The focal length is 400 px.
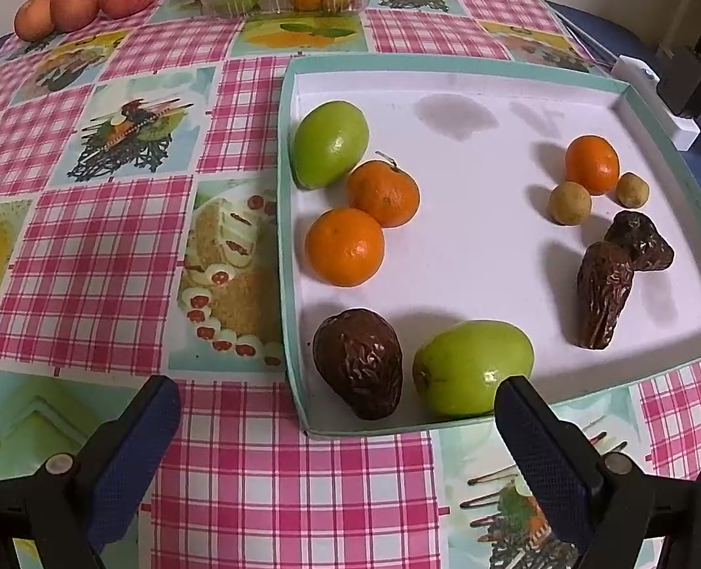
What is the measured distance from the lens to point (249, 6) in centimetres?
31.4

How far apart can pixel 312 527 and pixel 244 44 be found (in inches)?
13.56

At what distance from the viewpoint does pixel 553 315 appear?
0.19 metres

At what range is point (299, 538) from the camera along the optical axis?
0.14m

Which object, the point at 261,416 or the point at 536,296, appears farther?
the point at 536,296

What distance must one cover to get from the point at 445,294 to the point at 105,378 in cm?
17.2

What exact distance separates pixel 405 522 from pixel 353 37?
346 millimetres

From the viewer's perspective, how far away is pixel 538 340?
0.18m

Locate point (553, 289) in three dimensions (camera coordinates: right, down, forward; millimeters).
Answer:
(108, 4, 196)

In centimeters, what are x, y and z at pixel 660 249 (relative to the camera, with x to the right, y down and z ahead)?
(17.9, -1.8, 18.0)

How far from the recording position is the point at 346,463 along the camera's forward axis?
15.7 cm

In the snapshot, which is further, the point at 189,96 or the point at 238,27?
the point at 238,27

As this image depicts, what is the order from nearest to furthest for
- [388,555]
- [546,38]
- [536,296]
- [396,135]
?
[388,555], [536,296], [396,135], [546,38]

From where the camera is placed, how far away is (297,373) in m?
0.15

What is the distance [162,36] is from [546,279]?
38.9 cm

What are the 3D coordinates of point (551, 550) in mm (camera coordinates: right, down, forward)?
(92, 121, 136)

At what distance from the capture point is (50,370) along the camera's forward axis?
16.2 cm

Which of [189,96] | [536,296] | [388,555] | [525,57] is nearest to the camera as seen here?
[388,555]

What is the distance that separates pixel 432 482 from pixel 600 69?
0.41 m

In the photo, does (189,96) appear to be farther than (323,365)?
Yes

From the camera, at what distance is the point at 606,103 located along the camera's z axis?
274 millimetres

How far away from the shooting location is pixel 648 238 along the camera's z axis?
177mm

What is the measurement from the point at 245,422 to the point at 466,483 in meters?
0.10
